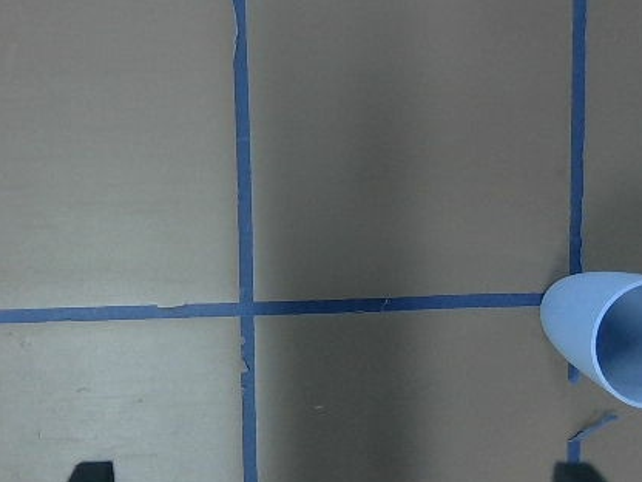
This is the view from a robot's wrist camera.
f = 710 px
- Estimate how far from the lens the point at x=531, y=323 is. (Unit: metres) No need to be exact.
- 0.54 metres
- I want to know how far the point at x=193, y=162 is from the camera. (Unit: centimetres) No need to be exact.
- 50 centimetres
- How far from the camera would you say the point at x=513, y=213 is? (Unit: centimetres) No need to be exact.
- 53 centimetres
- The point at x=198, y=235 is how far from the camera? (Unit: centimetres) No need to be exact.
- 51 centimetres
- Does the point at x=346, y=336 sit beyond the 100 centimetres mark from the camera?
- no
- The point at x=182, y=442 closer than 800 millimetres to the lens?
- yes
